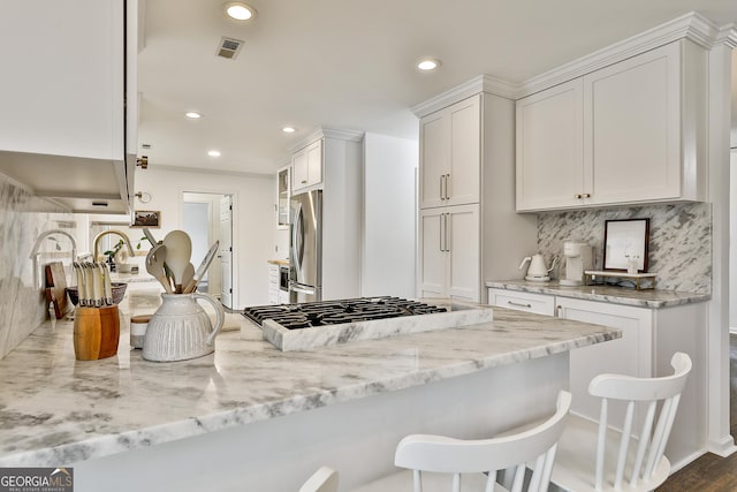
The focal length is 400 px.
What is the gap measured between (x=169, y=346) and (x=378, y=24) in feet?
6.31

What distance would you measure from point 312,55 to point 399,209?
2.01m

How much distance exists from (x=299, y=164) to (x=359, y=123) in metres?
1.08

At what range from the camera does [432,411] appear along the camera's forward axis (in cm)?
111

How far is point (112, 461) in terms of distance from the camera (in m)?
0.73

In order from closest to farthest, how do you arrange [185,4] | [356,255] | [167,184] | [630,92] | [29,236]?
1. [29,236]
2. [185,4]
3. [630,92]
4. [356,255]
5. [167,184]

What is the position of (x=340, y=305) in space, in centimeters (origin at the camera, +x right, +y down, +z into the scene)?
(-11, 22, 149)

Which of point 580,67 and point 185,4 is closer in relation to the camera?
point 185,4

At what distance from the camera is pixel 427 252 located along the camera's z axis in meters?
3.33

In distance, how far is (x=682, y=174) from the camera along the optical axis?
208cm

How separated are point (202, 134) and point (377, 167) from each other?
1888 millimetres

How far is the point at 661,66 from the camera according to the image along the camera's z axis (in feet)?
7.12

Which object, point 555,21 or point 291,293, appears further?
point 291,293

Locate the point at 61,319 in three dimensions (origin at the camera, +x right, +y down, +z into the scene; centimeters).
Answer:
(-111, 27, 145)

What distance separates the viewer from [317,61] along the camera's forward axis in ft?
8.39

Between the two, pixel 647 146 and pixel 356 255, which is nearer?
pixel 647 146

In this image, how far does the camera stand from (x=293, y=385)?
770mm

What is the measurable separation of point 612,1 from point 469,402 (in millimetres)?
1986

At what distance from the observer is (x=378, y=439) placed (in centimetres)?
102

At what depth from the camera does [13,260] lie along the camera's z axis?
1056mm

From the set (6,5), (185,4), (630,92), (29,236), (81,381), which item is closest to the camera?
(6,5)

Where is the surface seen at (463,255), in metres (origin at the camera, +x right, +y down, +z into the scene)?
(0.71, 0.07, 2.99)

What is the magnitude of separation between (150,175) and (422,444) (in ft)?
20.6
